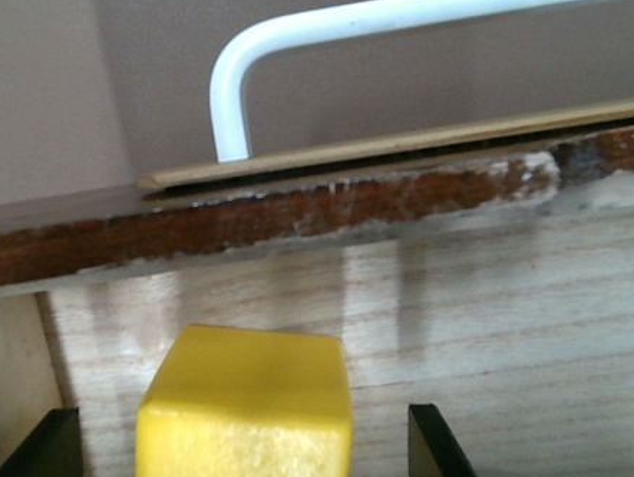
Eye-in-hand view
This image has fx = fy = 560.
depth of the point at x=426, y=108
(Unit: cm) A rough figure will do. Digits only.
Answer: 26
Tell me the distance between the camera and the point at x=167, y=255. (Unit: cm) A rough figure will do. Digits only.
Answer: 9
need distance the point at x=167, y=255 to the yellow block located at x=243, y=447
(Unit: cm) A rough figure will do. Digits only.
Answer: 5
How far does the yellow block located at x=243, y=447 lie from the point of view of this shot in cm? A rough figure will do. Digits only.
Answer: 12
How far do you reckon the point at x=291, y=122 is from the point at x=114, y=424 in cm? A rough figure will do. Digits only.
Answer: 15
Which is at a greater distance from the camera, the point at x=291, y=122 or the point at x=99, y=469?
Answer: point at x=291, y=122
